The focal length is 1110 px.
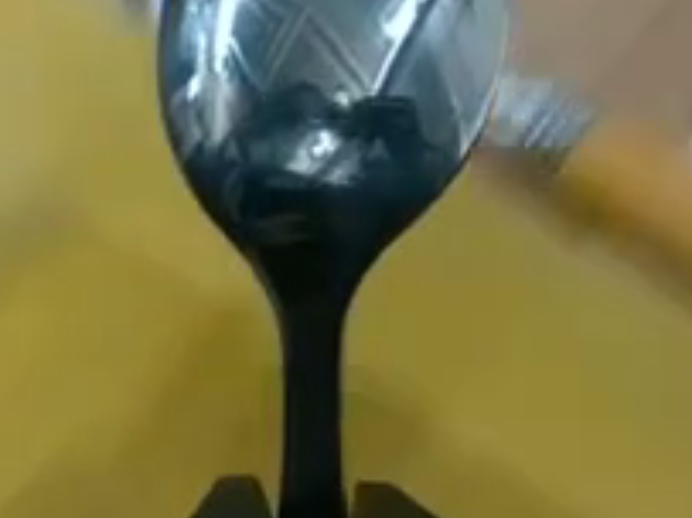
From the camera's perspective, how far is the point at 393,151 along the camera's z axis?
0.297 ft

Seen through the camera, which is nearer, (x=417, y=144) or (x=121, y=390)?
(x=417, y=144)

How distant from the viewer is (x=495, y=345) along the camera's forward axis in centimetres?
17.9

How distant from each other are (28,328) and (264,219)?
0.107 metres

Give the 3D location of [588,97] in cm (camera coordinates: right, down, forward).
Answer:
(4.0, -2.7, 19.6)

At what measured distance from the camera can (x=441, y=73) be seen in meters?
0.091

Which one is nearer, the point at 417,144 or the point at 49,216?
the point at 417,144

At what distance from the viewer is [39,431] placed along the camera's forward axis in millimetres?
178

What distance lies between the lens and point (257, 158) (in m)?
0.090

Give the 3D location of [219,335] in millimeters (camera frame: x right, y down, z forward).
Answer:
(-21, 13, 183)

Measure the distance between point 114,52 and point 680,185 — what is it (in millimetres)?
102

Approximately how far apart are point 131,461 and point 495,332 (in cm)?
6.2

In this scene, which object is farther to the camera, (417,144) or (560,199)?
(560,199)

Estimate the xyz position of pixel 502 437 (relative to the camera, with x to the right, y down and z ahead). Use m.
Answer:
(0.024, 0.028, 0.174)

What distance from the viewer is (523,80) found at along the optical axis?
190 millimetres

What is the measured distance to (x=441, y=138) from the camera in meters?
0.092

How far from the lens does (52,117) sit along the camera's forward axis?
0.659 feet

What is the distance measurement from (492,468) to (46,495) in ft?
0.234

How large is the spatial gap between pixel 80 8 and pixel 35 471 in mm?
90

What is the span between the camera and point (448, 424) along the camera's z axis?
17.5 cm

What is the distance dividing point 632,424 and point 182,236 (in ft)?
0.260
